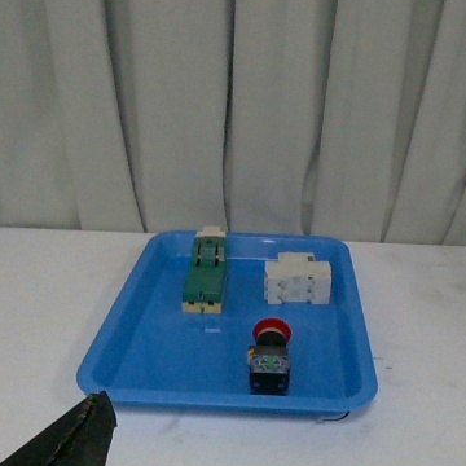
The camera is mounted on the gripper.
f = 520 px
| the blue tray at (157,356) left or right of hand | left |
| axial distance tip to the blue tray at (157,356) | 0.341 meters |
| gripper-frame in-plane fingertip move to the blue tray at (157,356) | left 0.119 meters and down 0.249 meters |
